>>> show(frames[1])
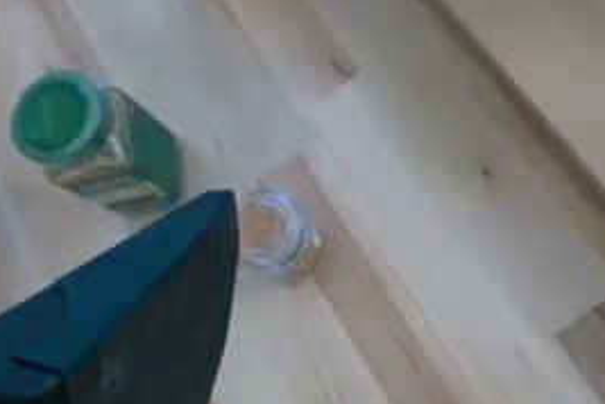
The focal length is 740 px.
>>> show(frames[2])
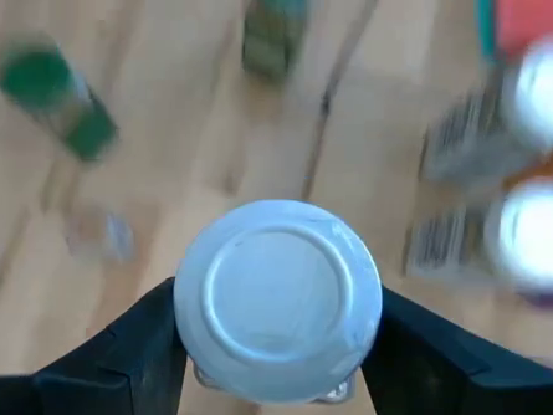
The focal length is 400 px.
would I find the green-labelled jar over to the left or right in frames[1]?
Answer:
left
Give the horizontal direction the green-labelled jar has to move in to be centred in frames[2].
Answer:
right
